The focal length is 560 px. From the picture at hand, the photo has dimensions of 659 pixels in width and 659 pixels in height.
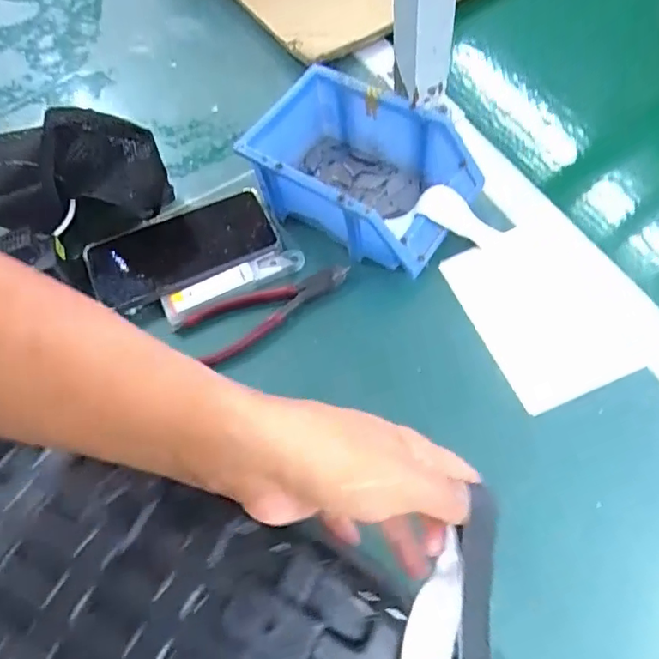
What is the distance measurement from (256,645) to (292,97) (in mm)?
433

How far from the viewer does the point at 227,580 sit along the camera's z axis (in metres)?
0.305

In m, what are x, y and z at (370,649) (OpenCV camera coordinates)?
(0.021, 0.165, 0.288)

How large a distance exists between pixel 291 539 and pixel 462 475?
10.5 centimetres

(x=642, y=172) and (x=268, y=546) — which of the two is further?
(x=642, y=172)

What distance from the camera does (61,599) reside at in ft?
1.019

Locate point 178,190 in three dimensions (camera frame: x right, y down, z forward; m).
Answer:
(-0.153, -0.141, 0.566)

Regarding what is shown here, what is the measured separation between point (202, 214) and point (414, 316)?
0.731 feet

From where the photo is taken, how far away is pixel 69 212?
501 millimetres

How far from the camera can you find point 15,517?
33.1 cm

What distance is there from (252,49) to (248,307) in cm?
39.7

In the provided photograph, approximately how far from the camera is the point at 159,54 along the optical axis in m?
0.710

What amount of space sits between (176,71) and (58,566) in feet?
1.963

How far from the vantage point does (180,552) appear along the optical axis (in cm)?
31.2

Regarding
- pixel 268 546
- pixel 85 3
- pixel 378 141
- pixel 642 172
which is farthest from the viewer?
pixel 642 172

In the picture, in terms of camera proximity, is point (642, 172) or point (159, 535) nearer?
point (159, 535)

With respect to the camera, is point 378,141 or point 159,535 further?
point 378,141

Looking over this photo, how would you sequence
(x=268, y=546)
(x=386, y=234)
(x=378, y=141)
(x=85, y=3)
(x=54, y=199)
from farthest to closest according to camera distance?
(x=85, y=3), (x=378, y=141), (x=54, y=199), (x=386, y=234), (x=268, y=546)

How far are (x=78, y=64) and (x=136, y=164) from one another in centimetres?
33.4

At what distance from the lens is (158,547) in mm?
315

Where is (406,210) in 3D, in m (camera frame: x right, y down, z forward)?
(0.070, -0.108, 0.509)

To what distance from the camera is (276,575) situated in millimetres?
301

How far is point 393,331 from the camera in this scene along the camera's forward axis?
45.7 cm
